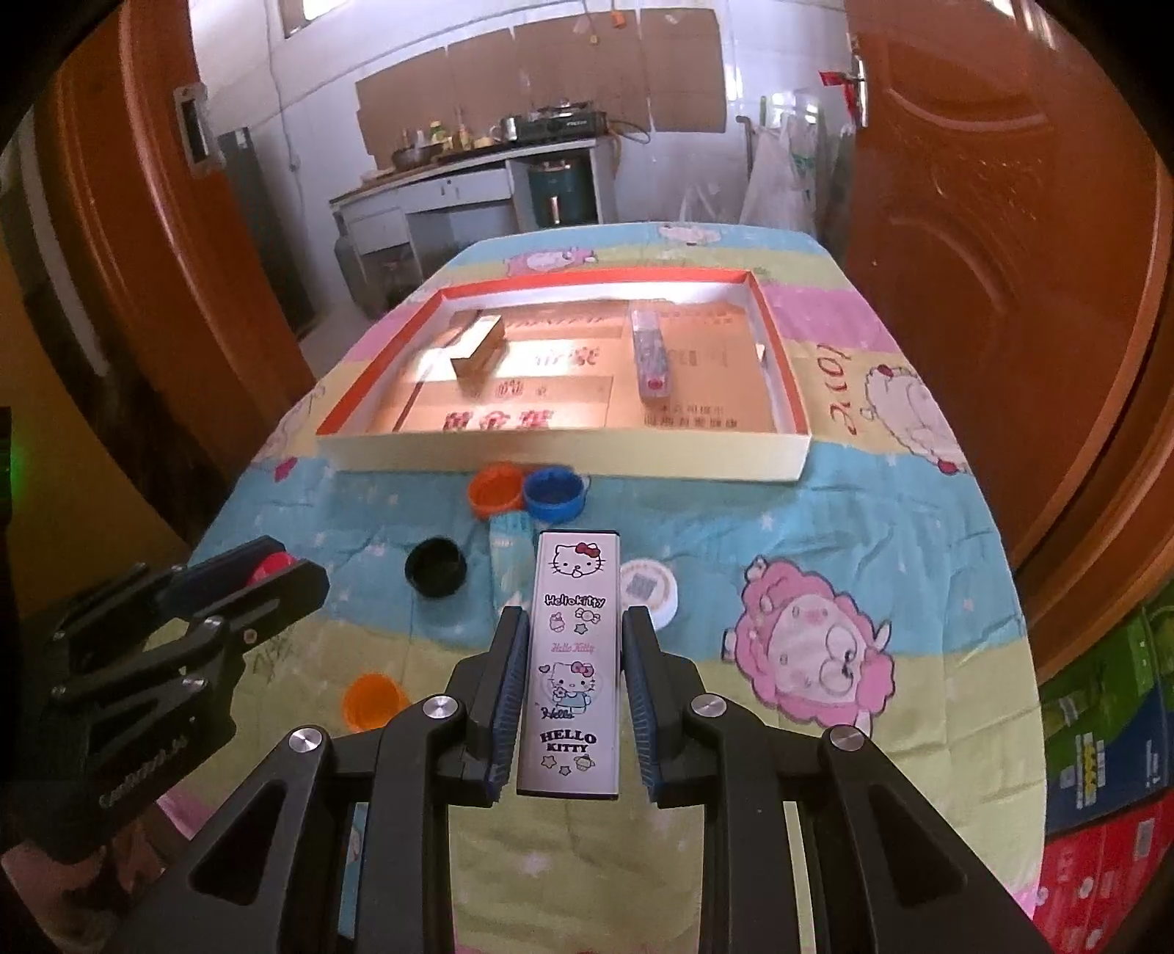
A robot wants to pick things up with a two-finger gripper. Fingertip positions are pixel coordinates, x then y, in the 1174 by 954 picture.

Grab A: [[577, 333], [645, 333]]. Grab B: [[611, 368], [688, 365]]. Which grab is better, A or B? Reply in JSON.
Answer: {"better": "B", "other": "finger_hits_object"}

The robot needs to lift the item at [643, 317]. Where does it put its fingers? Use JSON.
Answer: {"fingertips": [[621, 363], [677, 360]]}

